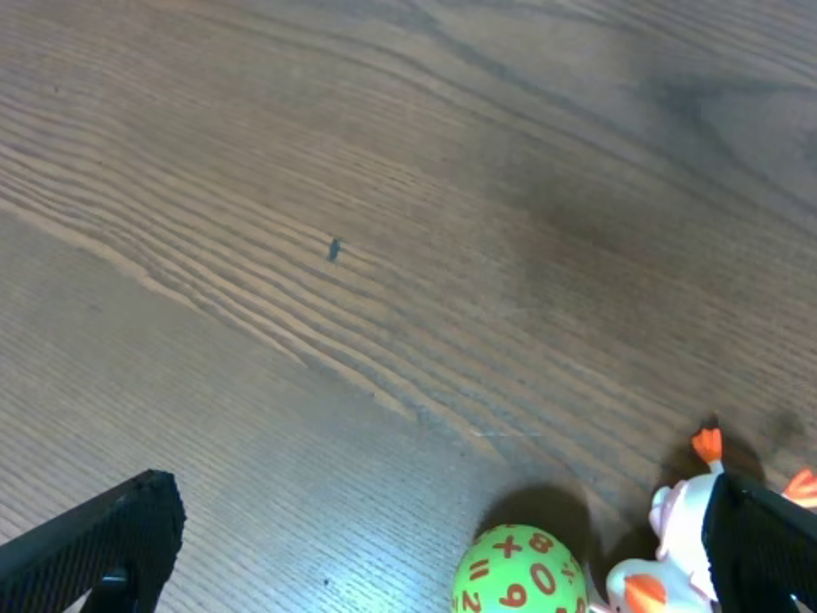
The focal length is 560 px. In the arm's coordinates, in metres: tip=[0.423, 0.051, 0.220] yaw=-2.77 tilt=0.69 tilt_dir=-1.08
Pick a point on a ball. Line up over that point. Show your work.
Ball: pixel (518, 572)
Spot straight below the gripper: (469, 456)
Error right in the image ~ 0.024 m
Error up in the image ~ -0.049 m
Image right, in the arm's axes = (cos(yaw), sin(yaw)) = (cos(-2.77), sin(-2.77)) = (-0.932, -0.363)
Image up, in the arm's axes = (-sin(yaw), cos(yaw)) = (0.363, -0.932)
Move = error right * image right + error up * image up = 0.024 * (-0.932, -0.363) + (-0.049) * (0.363, -0.932) = (-0.040, 0.037) m
New position = tip + move = (0.423, 0.051) + (-0.040, 0.037) = (0.383, 0.088) m
Distance to move = sqrt((-0.040)**2 + 0.037**2) = 0.054 m
Already lined up (within 0.02 m)? 0.054 >= 0.02, so no
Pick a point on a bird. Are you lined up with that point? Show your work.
Bird: pixel (676, 537)
Spot straight below the gripper: (469, 456)
Error right in the image ~ 0.100 m
Error up in the image ~ -0.035 m
Image right, in the arm's axes = (cos(yaw), sin(yaw)) = (cos(-2.77), sin(-2.77)) = (-0.932, -0.363)
Image up, in the arm's axes = (-sin(yaw), cos(yaw)) = (0.363, -0.932)
Move = error right * image right + error up * image up = 0.100 * (-0.932, -0.363) + (-0.035) * (0.363, -0.932) = (-0.106, -0.004) m
New position = tip + move = (0.423, 0.051) + (-0.106, -0.004) = (0.317, 0.047) m
Distance to move = sqrt((-0.106)**2 + (-0.004)**2) = 0.106 m
Lined up (within 0.02 m)? 0.106 >= 0.02, so no
